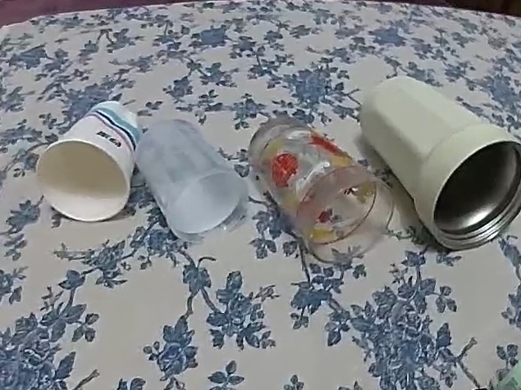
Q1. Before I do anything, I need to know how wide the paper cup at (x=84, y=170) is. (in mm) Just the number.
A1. 89

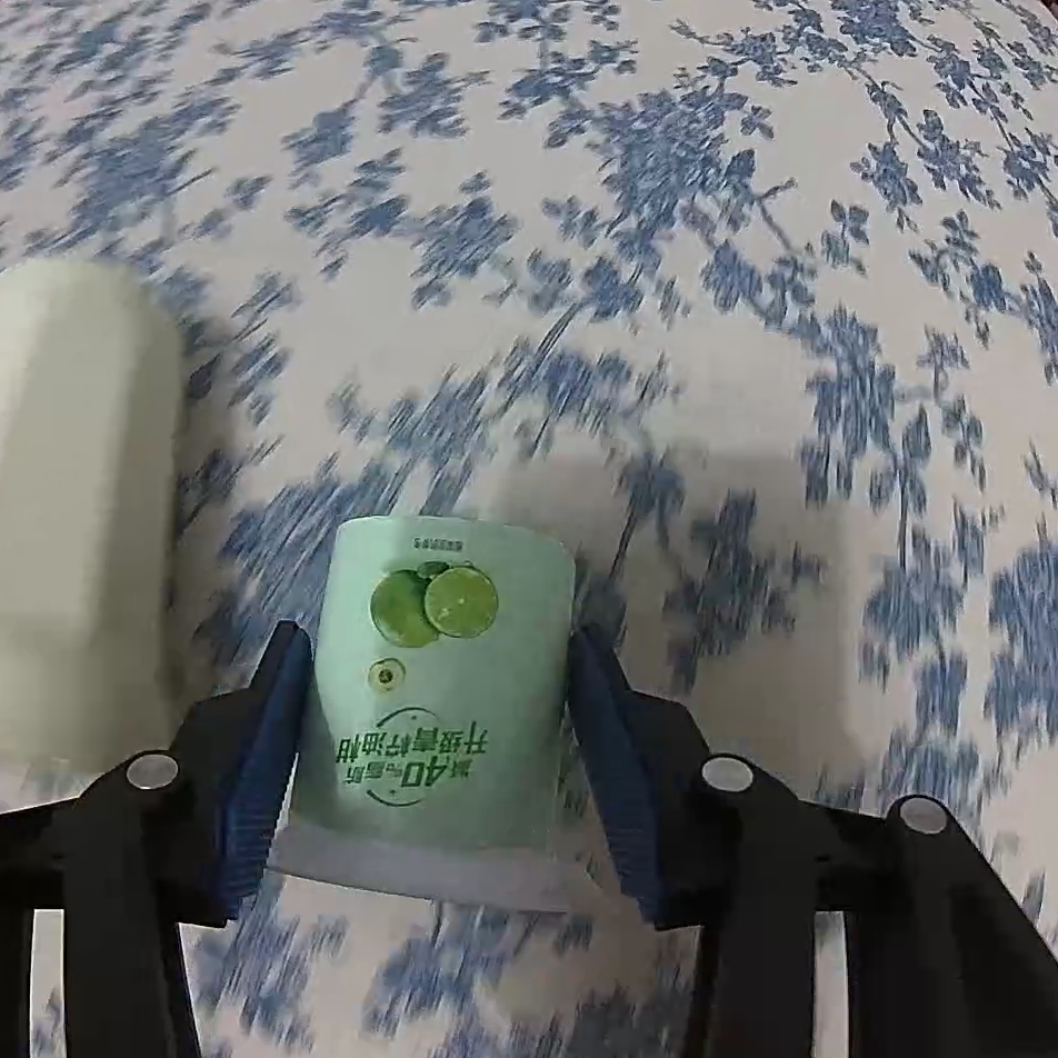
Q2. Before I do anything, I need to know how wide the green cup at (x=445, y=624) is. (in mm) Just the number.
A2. 40

